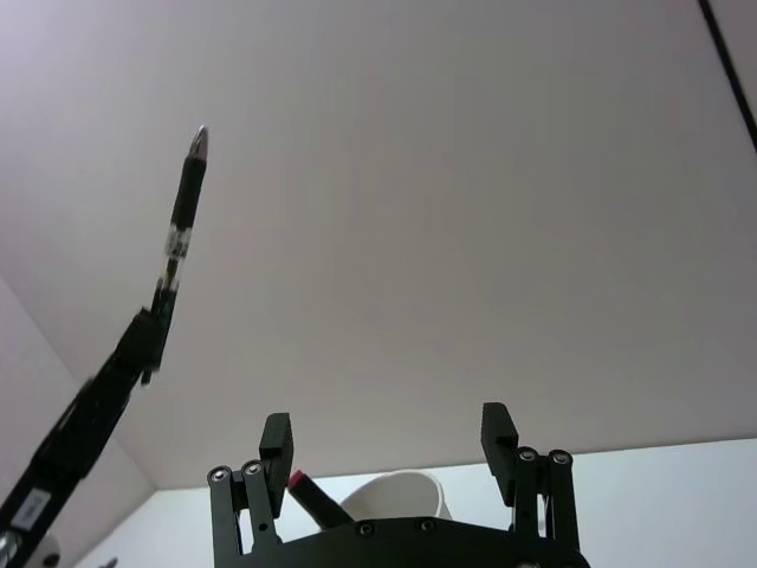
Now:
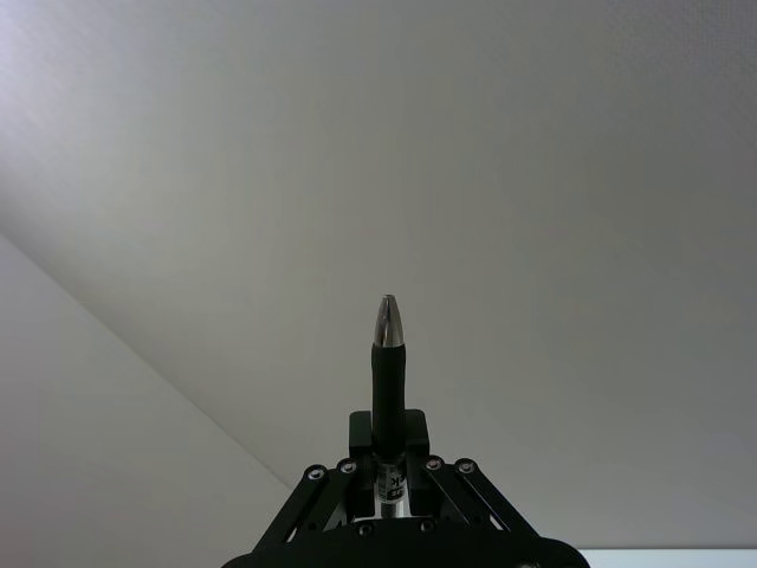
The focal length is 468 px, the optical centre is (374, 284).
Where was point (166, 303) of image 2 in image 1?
[33, 186]
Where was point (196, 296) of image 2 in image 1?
[69, 185]
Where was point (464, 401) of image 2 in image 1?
[275, 323]
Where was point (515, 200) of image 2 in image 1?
[336, 157]
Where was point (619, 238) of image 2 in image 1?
[392, 201]
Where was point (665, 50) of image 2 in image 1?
[427, 82]
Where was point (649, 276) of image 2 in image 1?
[406, 233]
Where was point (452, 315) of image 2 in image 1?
[280, 242]
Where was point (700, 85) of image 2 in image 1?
[442, 110]
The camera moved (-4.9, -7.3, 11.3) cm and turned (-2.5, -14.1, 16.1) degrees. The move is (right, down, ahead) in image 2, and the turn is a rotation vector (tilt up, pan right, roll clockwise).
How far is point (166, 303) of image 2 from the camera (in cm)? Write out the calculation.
Same point in image 1: (33, 186)
Lens distortion: small
Corrected for the turn = (33, 186) rotated by (2.5, 14.1, -16.1) degrees = (169, 251)
Parallax in y = 251 − 303 = -52 px
Pixels from centre = 251 − 284 = -33 px
Depth = (focal length × move down − pixels from centre × move ahead) / parallax = (468 × (-7.3) − (-33) × 11.3) / (-52) = (-3416.4 − (-372.9)) / (-52) = -3043.5 / (-52) = 58.5 cm
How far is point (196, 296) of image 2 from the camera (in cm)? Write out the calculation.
Same point in image 1: (69, 185)
Lens distortion: small
Corrected for the turn = (69, 185) rotated by (2.5, 14.1, -16.1) degrees = (195, 241)
Parallax in y = 241 − 296 = -55 px
Pixels from centre = 241 − 284 = -43 px
Depth = (focal length × move down − pixels from centre × move ahead) / parallax = (468 × (-7.3) − (-43) × 11.3) / (-55) = (-3416.4 − (-485.9)) / (-55) = -2930.5 / (-55) = 53.3 cm
